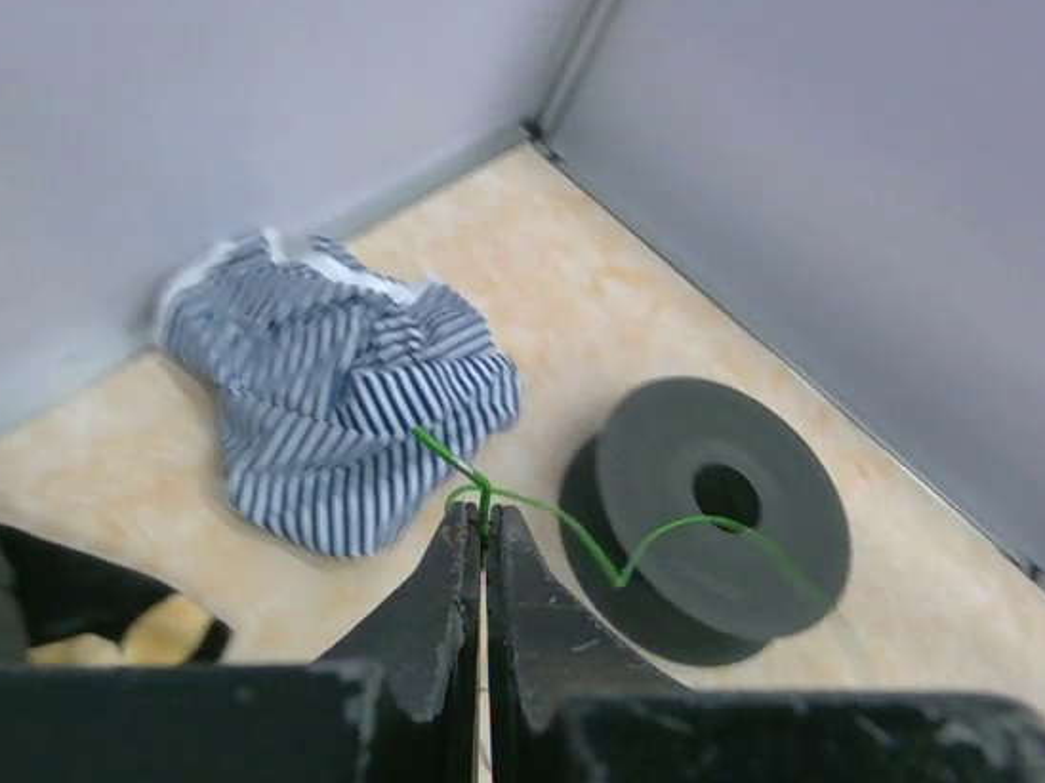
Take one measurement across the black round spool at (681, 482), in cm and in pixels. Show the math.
True span ≈ 18.8 cm
Edge pixels: (635, 390), (762, 644)
Span in pixels = √((762 − 635)² + (644 − 390)²) = 284 px
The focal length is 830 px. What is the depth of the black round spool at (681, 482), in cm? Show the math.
Distance from the camera = focal length × true span ÷ span in pixels = 830 × 18.8 ÷ 284 = 54.9 cm
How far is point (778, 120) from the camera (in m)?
0.733
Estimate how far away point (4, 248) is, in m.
0.448
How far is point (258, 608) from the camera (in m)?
0.486
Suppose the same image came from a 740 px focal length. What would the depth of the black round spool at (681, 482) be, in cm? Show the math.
Distance from the camera = focal length × true span ÷ span in pixels = 740 × 18.8 ÷ 284 = 49.0 cm
